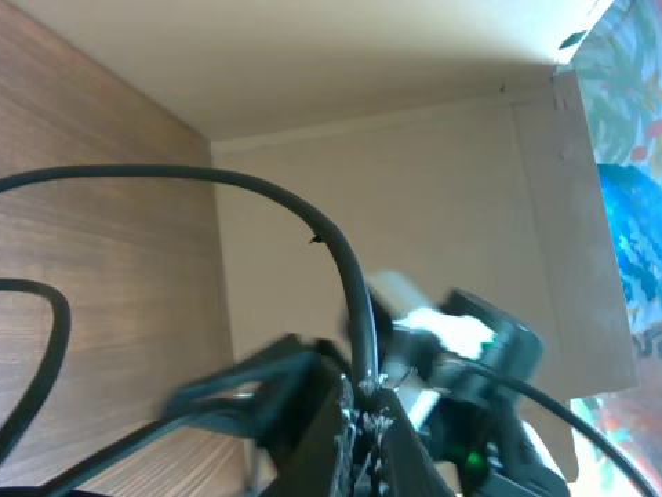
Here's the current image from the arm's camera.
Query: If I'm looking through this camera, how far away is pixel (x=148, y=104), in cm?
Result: 76.8 cm
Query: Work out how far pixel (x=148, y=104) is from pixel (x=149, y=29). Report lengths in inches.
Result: 7.4 in
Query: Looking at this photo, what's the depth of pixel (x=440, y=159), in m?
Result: 0.913 m
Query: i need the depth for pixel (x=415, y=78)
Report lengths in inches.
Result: 32.5 in
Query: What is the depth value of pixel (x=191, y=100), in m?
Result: 0.798 m
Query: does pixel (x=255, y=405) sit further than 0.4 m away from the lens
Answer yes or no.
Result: No
